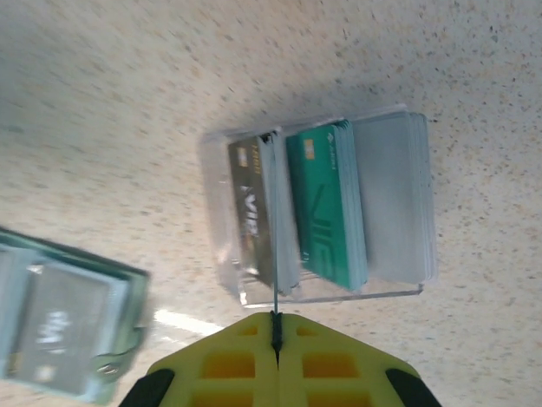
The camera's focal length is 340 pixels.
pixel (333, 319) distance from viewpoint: 251 millimetres
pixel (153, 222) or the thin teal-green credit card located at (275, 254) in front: The thin teal-green credit card located at (275, 254)
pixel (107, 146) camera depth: 226 millimetres
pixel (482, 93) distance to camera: 237 millimetres
